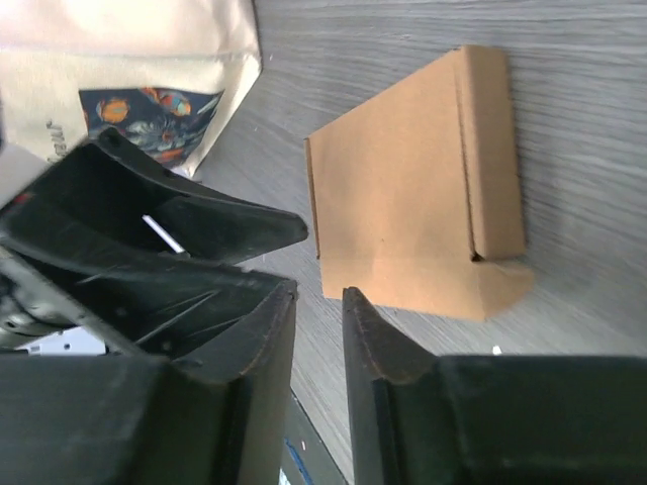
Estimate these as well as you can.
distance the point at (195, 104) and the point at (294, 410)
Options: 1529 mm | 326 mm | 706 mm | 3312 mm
326 mm
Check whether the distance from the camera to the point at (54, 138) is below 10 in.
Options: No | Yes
No
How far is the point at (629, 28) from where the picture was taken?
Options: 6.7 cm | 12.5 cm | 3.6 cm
12.5 cm
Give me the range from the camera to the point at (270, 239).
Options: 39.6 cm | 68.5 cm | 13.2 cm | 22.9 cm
22.9 cm
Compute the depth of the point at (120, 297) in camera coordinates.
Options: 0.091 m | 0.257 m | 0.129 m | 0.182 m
0.182 m
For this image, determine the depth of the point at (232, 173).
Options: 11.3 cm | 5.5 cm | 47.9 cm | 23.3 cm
47.9 cm
